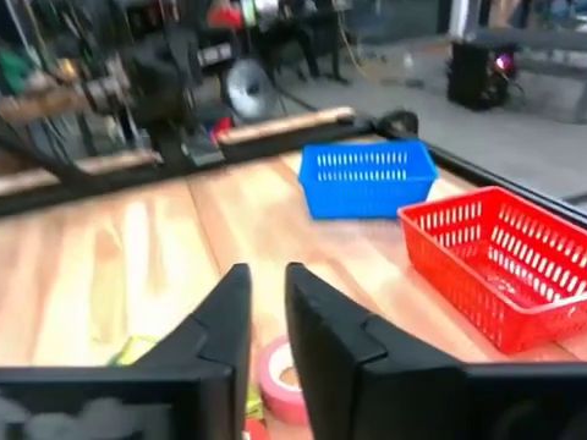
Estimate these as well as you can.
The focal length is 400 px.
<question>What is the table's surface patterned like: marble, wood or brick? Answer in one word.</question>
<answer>Wood</answer>
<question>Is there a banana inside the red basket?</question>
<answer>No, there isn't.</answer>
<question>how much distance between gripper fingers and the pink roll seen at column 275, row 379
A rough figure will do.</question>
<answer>8 inches.</answer>
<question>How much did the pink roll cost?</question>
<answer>Can't tell from the photo.</answer>
